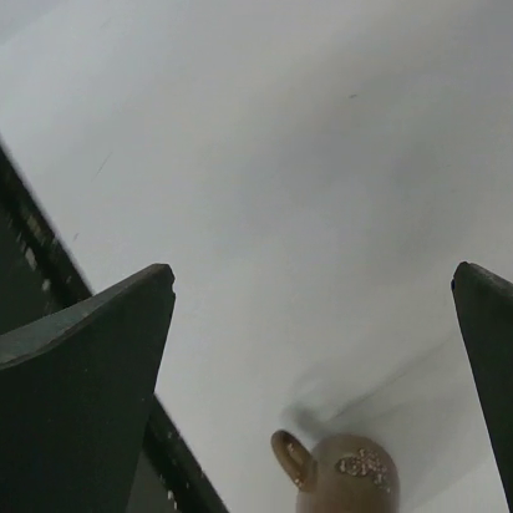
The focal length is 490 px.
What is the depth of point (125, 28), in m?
0.39
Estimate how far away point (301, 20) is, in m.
0.37
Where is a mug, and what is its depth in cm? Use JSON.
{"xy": [349, 475], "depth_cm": 27.9}
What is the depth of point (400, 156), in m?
0.35
